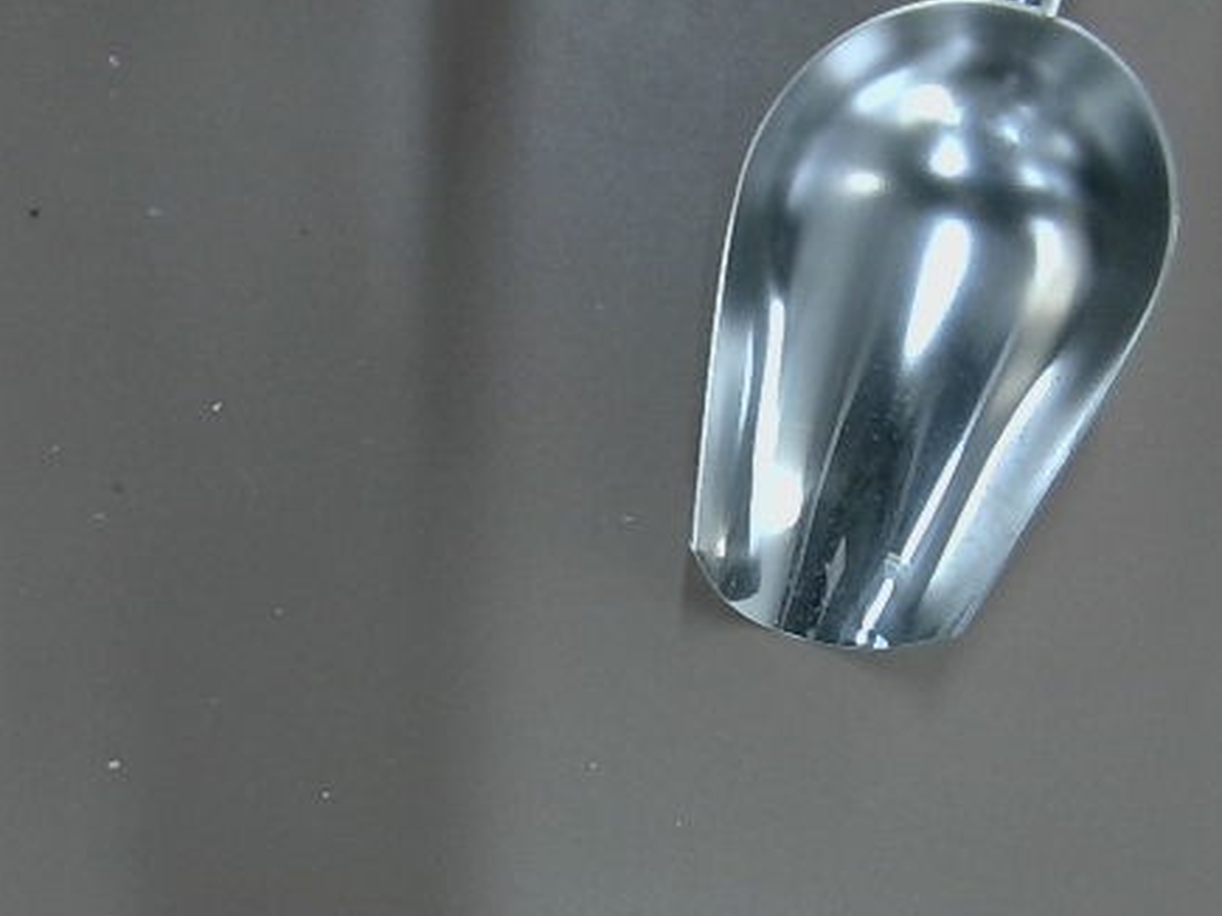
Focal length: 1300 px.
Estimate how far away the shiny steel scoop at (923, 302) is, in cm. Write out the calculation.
Physical size ≈ 9.3 cm
Opposite edges: (725, 253), (1126, 353)
Size in pixels = √((1126 − 725)² + (353 − 253)²) = 413 px
Distance from the camera = focal length × physical size / size in pixels = 1300 × 9.3 / 413 = 29.3 cm
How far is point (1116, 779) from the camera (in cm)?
33.0
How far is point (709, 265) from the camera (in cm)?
32.9
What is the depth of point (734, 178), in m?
0.33
